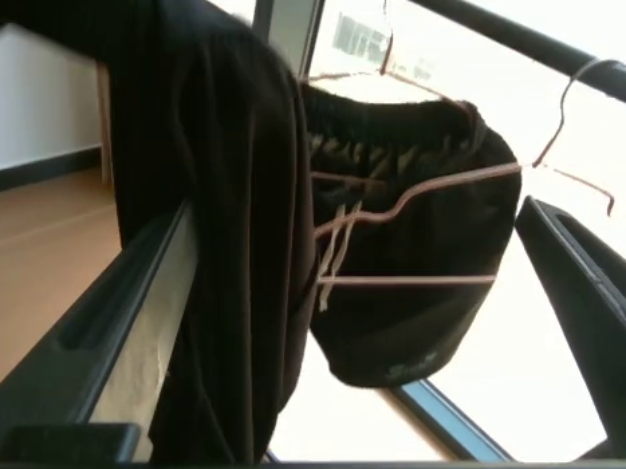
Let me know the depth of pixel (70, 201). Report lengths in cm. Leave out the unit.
166
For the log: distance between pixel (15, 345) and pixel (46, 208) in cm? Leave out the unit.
56
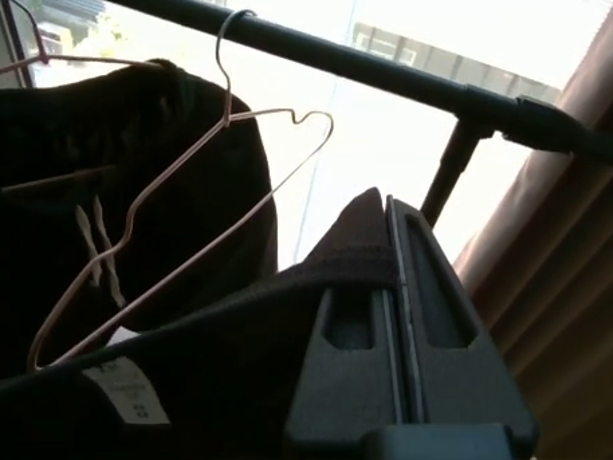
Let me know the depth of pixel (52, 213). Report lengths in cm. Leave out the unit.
47
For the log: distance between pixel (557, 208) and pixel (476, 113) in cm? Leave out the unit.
51
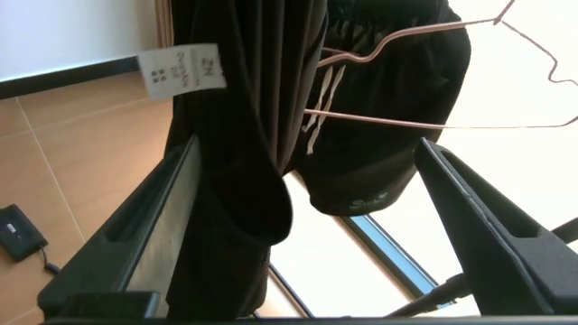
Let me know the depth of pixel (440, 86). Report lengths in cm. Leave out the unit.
50
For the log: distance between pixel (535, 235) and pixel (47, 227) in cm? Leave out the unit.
141
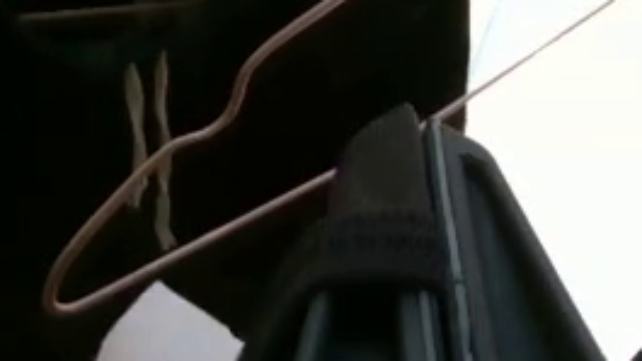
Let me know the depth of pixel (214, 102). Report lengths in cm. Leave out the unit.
54
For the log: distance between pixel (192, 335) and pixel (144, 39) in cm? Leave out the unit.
109
